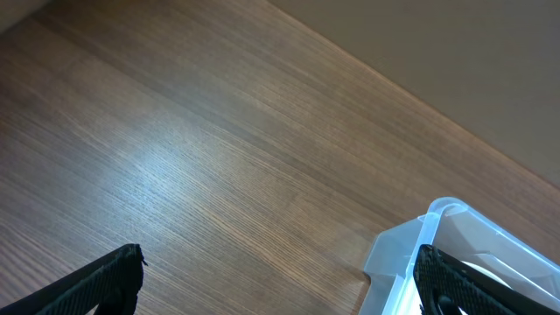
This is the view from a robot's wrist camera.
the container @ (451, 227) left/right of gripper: right
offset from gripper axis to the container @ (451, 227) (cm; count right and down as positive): [18.5, 13.0]
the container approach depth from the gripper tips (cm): 17.1
